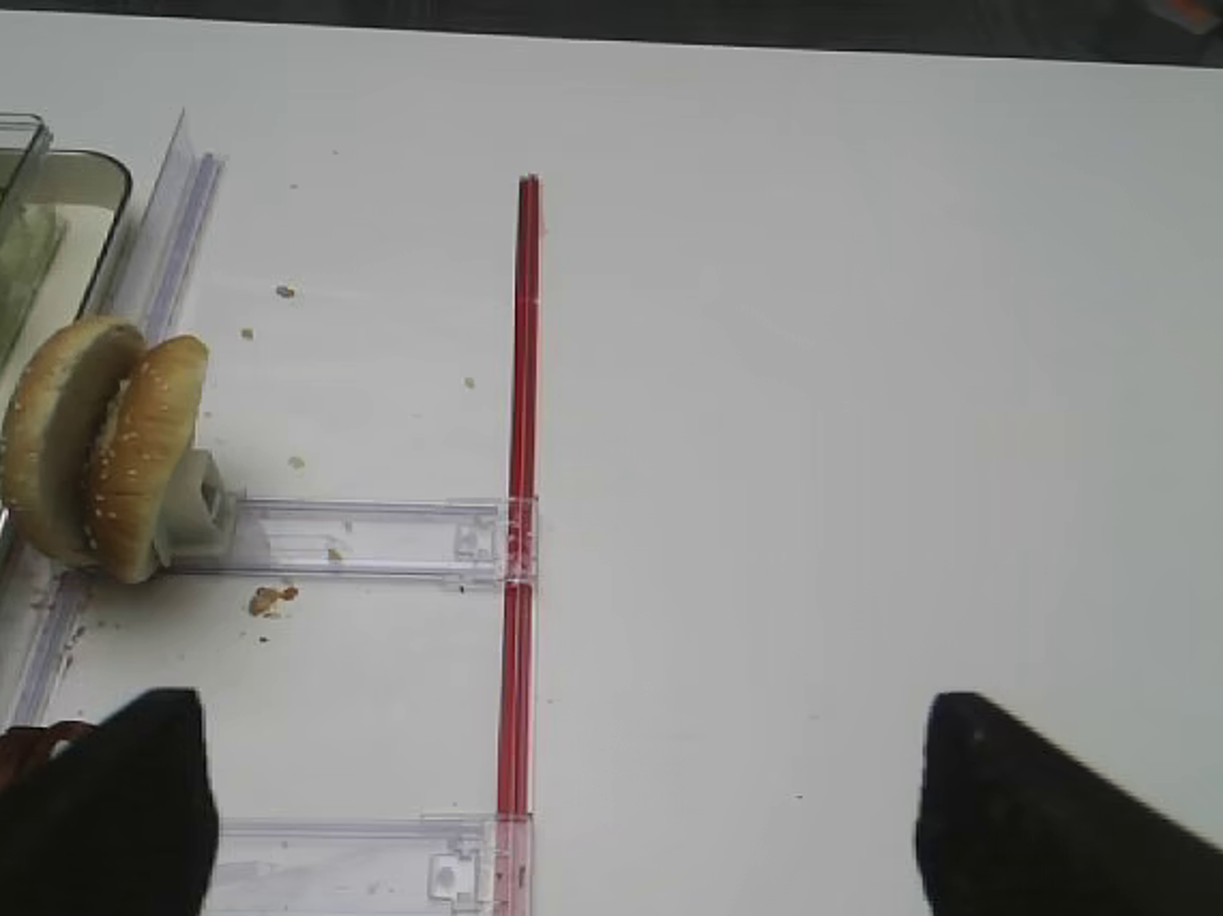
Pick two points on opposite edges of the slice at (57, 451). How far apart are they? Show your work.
True size: about 7.5 cm
Opposite edges: (35, 545), (90, 317)
Size in the image = sqrt((90 - 35)^2 + (545 - 317)^2) = 235 px
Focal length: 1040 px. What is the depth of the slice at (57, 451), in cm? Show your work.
Depth = focal length * true size / size in the image = 1040 * 7.5 / 235 = 33.2 cm
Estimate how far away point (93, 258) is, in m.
0.474
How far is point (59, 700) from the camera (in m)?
0.364
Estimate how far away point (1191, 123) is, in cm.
54.7
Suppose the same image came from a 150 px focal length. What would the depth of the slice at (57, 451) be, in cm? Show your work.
Depth = focal length * true size / size in the image = 150 * 7.5 / 235 = 4.8 cm
